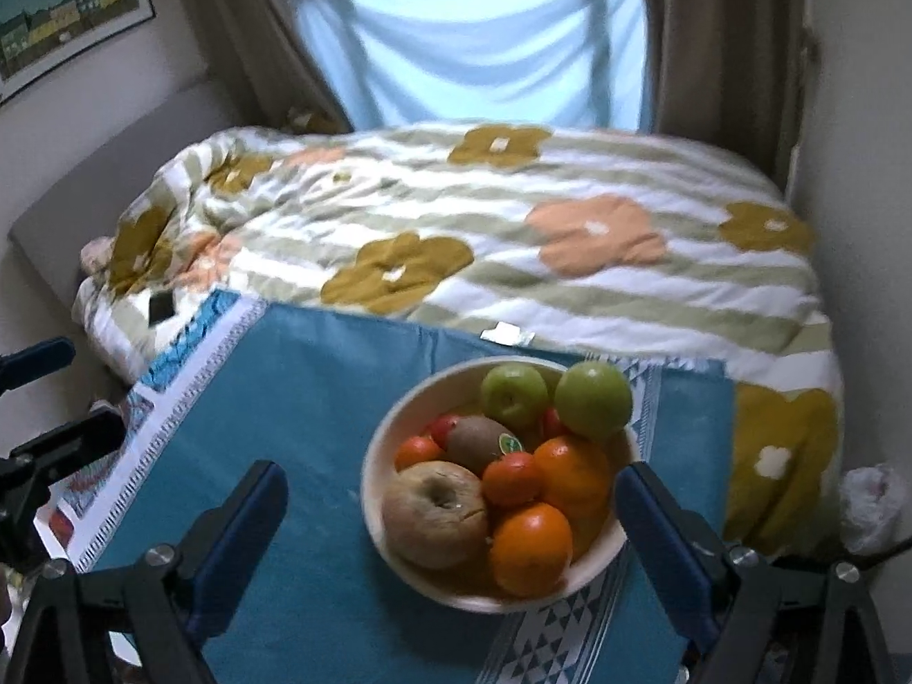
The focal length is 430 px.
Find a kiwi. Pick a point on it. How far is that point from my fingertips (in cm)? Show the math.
Where the fingertips would meet: at (450, 465), depth ≈ 12.9 cm
Kiwi: at (479, 440), depth ≈ 26.9 cm
Forward = object depth − fingertip depth = 26.9 − 12.9 = 14.0 cm
Right of the fingertips ≈ 2.0 cm
Down from the fingertips ≈ 2.3 cm
Distance = √(forward² + right² + down²) = √(14.0² + 2.0² + 2.3²) = 14.3 cm
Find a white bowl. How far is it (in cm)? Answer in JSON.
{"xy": [448, 391], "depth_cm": 34.9}
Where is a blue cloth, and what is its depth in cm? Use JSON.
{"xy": [521, 38], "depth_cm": 114.9}
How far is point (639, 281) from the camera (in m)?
0.682
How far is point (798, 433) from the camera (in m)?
0.416
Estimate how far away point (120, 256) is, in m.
0.944
